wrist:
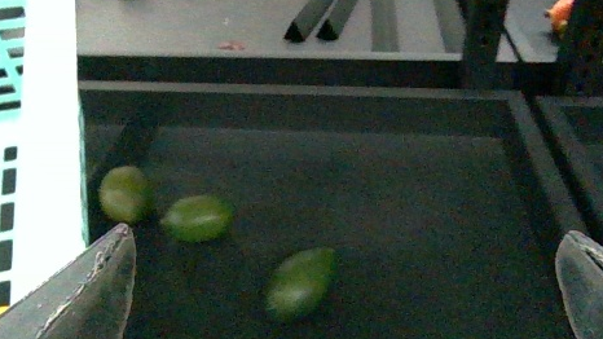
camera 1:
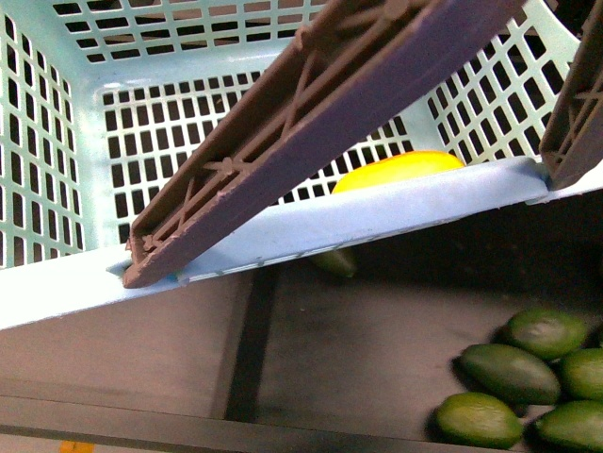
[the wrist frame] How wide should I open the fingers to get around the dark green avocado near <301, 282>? That'd be about 5.8 cm.
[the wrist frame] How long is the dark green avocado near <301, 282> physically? Around 8.6 cm, longest side.
